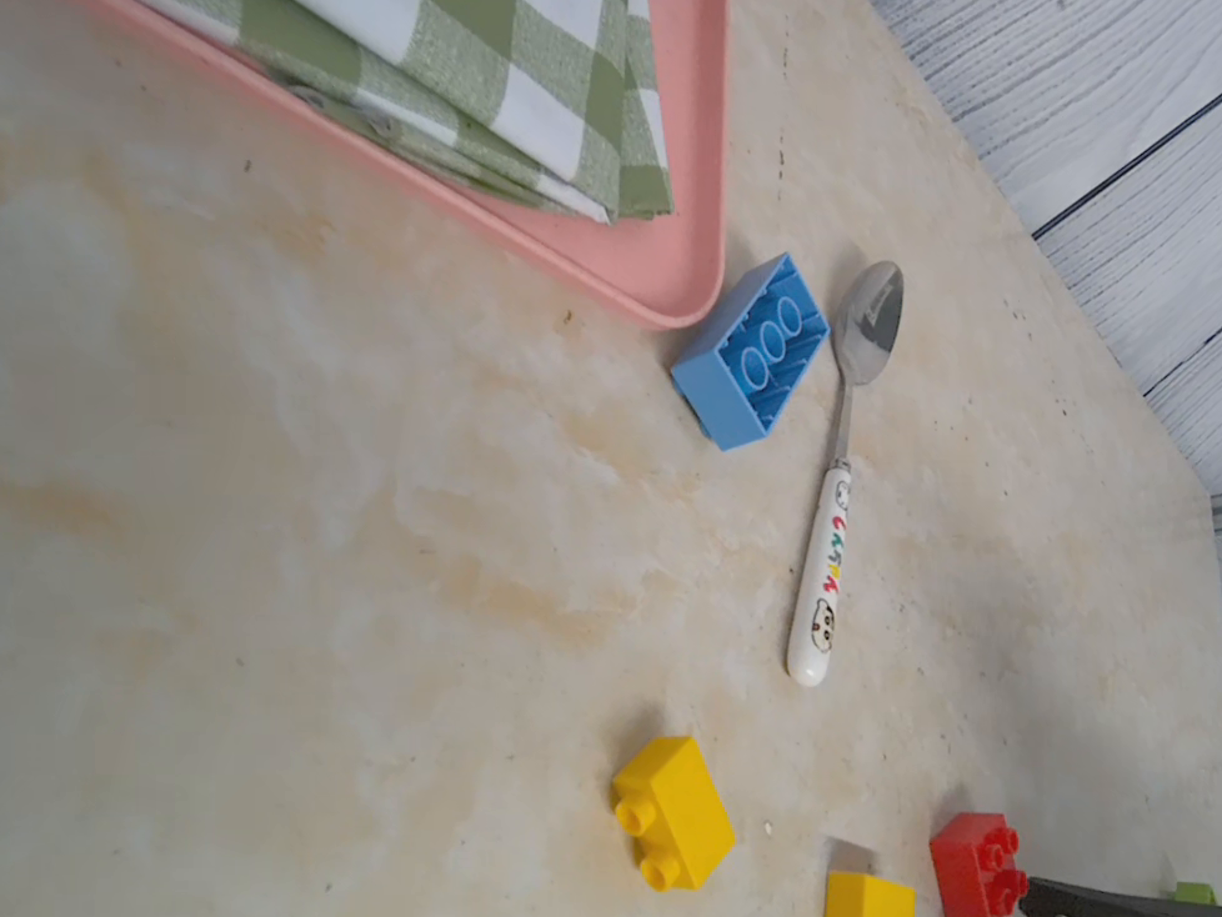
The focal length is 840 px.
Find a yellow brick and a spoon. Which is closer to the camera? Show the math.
Yellow brick: at (667, 806), depth ≈ 21.8 cm
Spoon: at (875, 301), depth ≈ 36.0 cm
Comparison: 21.8 < 36.0
Closer: yellow brick
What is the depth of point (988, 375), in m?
0.488
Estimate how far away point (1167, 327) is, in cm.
68.6
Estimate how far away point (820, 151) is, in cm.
38.4
